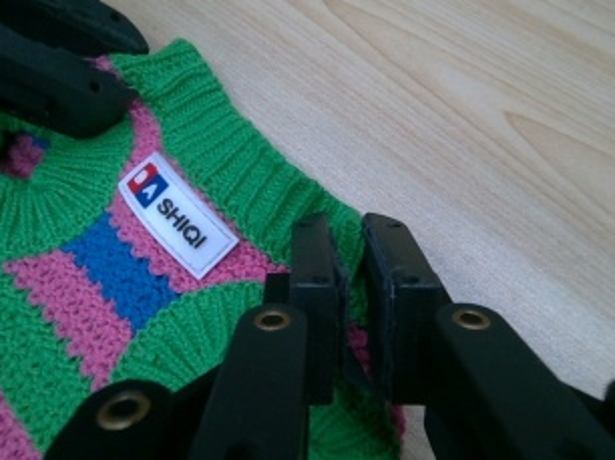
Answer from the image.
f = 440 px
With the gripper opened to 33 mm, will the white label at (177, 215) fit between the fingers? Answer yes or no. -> Yes.
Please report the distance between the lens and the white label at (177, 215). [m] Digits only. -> 0.099
